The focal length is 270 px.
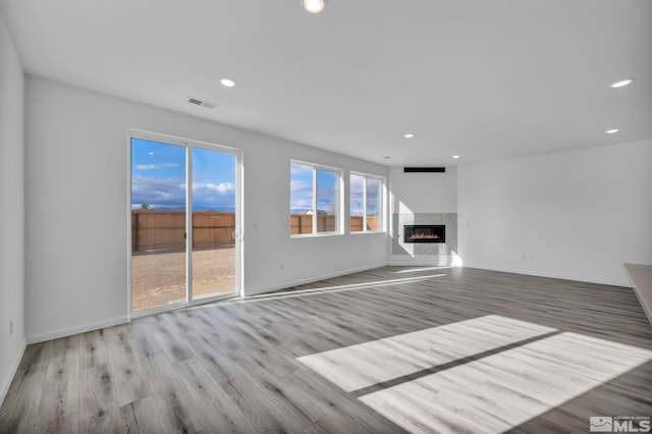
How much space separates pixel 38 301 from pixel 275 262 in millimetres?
2949

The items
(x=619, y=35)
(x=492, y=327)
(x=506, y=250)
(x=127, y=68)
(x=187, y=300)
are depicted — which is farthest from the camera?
(x=506, y=250)

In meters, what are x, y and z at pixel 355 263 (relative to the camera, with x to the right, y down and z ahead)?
(0.70, 1.12, 6.62)

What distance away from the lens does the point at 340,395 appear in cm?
198

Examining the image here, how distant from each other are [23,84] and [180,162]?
5.27 feet

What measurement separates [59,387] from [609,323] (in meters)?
5.64

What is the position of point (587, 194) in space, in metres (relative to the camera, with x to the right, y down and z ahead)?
(5.30, -0.47, 5.57)

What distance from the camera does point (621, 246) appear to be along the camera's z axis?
17.1 feet

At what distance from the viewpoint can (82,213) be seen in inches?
120

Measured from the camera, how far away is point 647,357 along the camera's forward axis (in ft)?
8.27

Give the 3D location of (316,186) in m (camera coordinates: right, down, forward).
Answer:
(-0.21, -0.64, 5.88)

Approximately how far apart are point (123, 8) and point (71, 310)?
9.87 ft

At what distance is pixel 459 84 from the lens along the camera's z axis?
2.89 metres

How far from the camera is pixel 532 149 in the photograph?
18.6 feet

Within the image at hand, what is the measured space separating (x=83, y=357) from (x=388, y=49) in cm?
387

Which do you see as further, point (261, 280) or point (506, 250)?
point (506, 250)

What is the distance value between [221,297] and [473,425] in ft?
11.9

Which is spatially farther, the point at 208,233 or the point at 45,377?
the point at 208,233

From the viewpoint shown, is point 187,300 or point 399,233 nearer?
point 187,300

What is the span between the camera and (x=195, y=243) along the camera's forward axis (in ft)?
13.2

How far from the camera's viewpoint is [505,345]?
276cm

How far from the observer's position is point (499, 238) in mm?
6746

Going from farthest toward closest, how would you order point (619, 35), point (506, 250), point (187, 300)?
point (506, 250) → point (187, 300) → point (619, 35)
